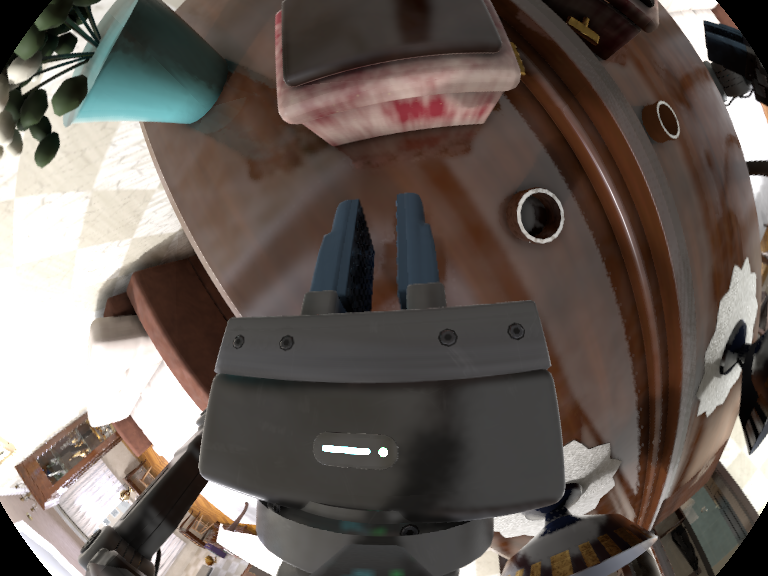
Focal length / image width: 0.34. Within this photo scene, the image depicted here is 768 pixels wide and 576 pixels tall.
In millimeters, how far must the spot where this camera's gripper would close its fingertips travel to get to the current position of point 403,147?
122

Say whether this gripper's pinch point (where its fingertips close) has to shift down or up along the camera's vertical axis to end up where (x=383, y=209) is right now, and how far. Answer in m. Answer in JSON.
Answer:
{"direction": "up", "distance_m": 0.038}

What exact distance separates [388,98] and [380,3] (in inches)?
2.44

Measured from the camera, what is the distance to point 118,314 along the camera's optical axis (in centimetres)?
78.3

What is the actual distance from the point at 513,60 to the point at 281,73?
0.437 feet

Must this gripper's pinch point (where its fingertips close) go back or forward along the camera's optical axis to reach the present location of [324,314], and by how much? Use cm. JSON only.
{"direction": "back", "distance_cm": 5.4}

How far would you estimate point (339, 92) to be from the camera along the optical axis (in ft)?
0.374

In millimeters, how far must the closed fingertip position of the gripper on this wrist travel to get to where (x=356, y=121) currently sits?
99

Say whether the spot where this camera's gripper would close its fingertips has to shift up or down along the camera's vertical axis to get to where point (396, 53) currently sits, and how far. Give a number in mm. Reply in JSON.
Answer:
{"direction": "up", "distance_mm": 87}

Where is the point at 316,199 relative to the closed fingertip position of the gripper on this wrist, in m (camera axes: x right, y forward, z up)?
(-0.062, 0.101, 0.051)

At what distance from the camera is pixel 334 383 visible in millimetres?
61

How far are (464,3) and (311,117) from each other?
0.372 ft

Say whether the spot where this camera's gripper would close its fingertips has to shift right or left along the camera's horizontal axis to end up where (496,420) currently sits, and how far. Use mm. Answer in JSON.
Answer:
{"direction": "right", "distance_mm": 24}

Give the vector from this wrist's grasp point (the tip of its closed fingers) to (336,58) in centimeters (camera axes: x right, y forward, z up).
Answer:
(-2.4, -3.0, 8.6)

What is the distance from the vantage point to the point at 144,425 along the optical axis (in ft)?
5.361

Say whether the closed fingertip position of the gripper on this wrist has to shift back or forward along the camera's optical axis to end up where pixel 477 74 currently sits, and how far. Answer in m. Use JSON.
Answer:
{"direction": "back", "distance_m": 0.026}

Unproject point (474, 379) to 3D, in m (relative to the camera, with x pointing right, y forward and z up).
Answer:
(0.021, 0.056, -0.021)

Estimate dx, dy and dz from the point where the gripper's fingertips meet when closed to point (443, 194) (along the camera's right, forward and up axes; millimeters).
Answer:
(50, 85, 49)

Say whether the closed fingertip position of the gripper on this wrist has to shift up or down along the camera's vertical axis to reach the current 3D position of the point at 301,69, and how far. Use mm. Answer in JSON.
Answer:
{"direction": "up", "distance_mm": 84}

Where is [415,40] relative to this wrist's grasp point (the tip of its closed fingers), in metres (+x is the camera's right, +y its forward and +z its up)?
(0.015, -0.038, 0.092)
